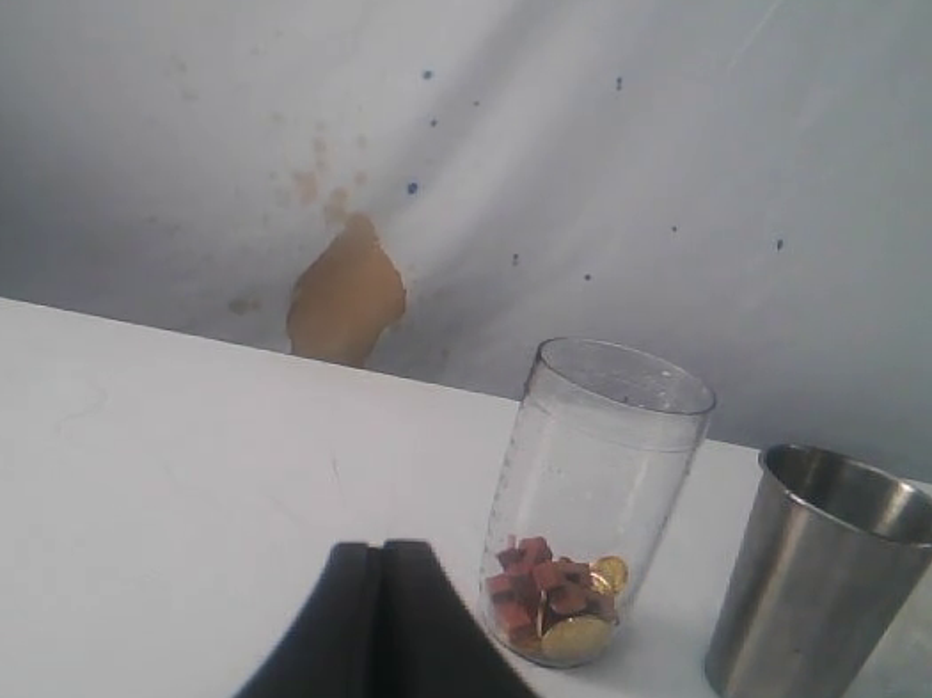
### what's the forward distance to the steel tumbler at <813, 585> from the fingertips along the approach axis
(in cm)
23.7 cm

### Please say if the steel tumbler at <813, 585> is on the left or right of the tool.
Right

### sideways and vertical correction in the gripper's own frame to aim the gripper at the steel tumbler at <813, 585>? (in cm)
Right 20.0 cm, down 16.5 cm

